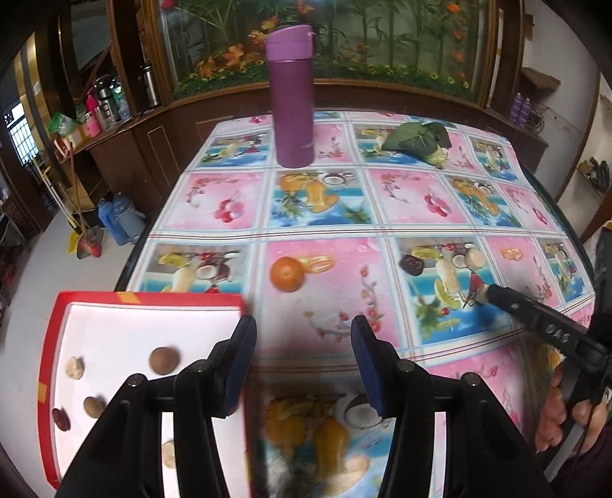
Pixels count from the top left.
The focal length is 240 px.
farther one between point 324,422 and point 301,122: point 301,122
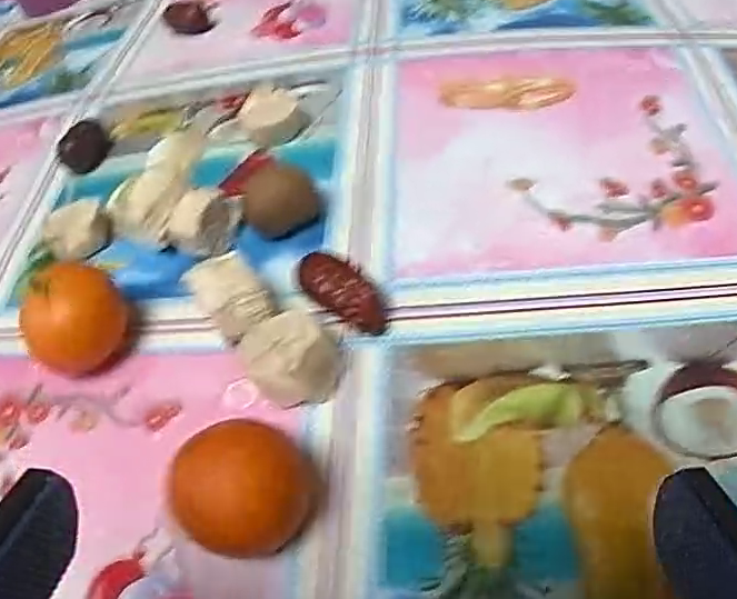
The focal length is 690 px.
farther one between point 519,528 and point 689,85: point 689,85
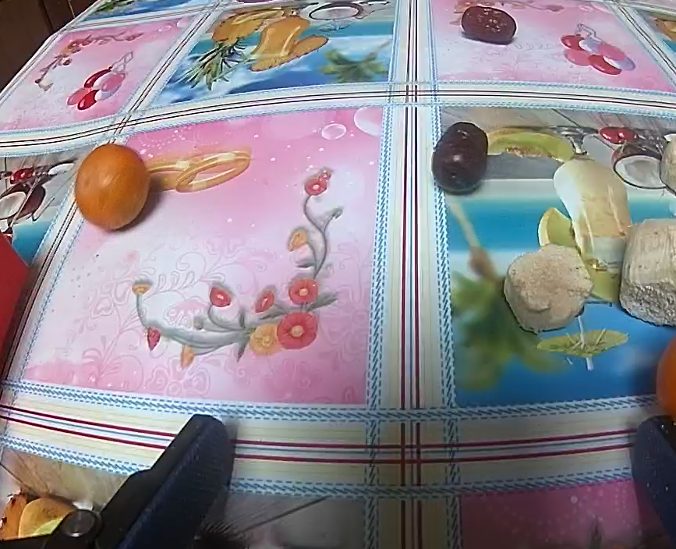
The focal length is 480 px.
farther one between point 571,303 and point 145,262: point 145,262
